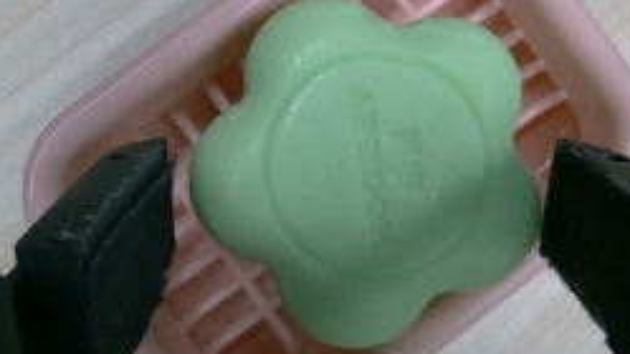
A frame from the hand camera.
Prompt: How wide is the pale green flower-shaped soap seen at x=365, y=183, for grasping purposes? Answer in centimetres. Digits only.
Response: 6.2

